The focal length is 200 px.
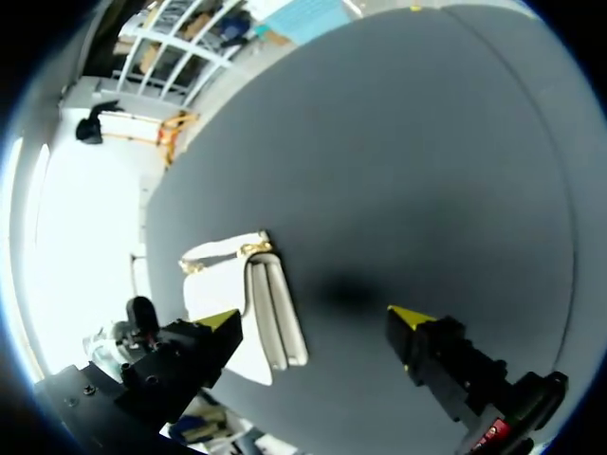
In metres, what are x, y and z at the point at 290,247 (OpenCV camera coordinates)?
(-0.023, 0.013, 0.213)

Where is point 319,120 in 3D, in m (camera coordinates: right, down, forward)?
(0.008, -0.125, 0.194)

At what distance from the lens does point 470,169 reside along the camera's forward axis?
116mm

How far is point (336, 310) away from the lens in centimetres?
18.3

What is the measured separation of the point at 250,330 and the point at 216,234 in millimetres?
186

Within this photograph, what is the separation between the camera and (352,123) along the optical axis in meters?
0.173

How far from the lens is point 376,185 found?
163 millimetres

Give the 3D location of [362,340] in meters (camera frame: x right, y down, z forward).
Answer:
(0.047, 0.098, 0.166)

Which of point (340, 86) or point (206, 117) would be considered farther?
point (206, 117)

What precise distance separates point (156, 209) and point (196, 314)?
0.581m

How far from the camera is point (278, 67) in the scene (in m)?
0.235

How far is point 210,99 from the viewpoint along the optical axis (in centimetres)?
197.6

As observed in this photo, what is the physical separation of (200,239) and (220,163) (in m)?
0.143

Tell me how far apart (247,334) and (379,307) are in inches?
4.97

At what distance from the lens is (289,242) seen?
0.702 feet

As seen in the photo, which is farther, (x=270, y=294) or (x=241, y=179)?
(x=241, y=179)

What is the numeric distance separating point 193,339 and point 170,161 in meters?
3.247

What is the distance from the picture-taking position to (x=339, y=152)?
0.182 metres

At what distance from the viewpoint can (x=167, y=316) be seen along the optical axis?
0.525 meters

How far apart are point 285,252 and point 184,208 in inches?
12.73

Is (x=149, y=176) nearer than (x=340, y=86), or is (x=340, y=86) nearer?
(x=340, y=86)

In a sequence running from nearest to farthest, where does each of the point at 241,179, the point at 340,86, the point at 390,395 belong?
the point at 390,395 < the point at 340,86 < the point at 241,179

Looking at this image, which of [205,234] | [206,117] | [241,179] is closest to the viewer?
[241,179]
